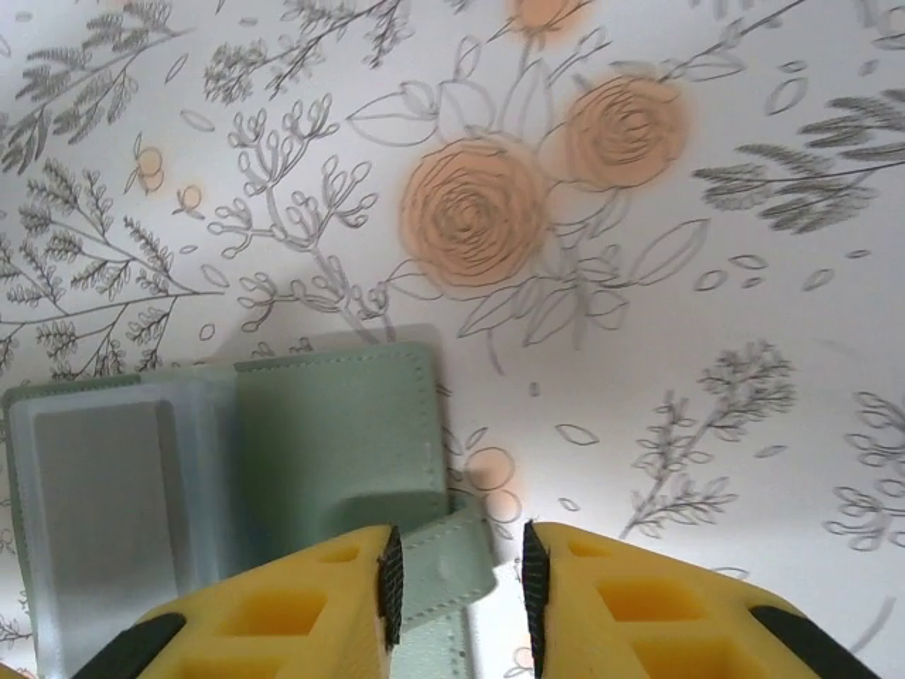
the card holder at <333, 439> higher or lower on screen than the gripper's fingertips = higher
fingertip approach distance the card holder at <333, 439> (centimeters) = 6
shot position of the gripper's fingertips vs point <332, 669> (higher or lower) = higher
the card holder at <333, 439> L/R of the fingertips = left
